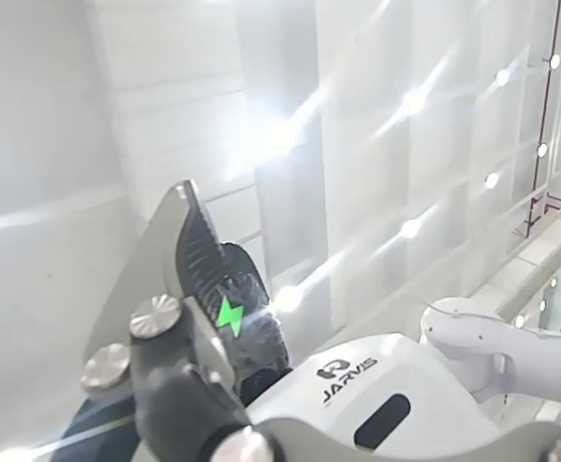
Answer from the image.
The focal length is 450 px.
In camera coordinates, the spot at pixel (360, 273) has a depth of 6.394 metres.
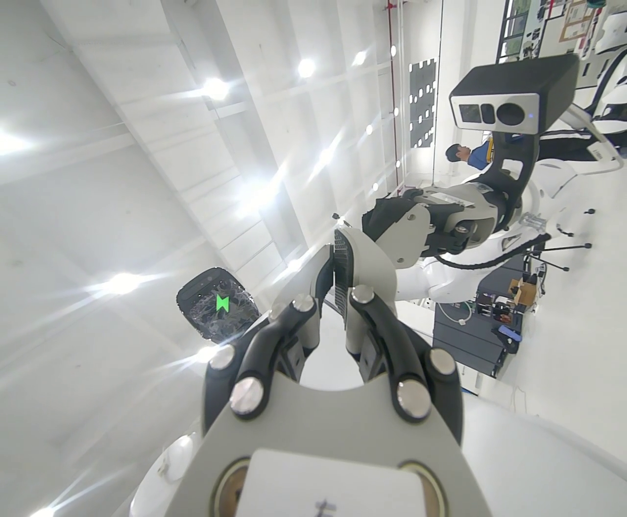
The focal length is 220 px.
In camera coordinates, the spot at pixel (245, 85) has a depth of 3.684 metres.
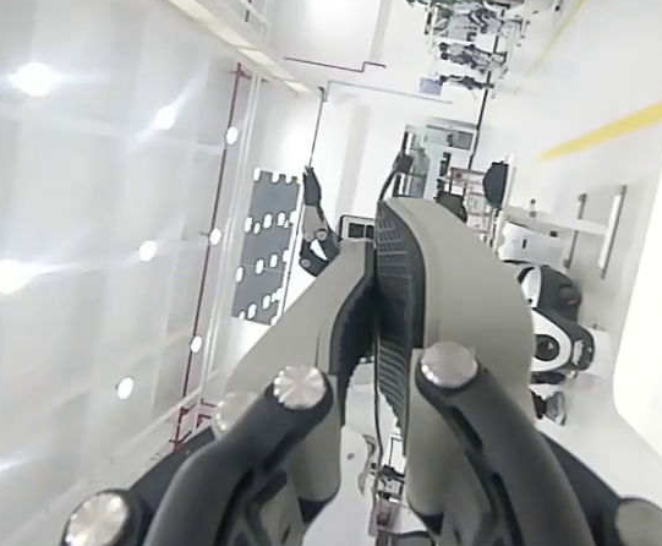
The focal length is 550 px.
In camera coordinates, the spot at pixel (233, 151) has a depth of 8.284 metres.
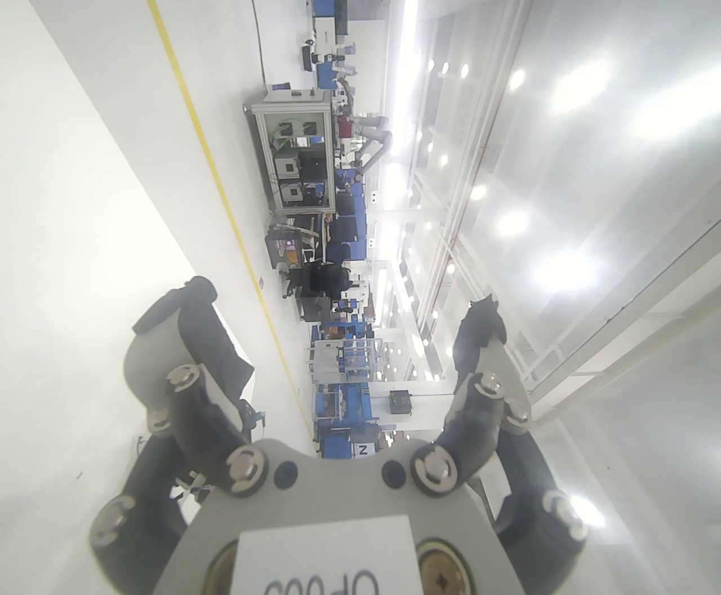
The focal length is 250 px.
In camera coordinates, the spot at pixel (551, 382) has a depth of 4.532 metres.
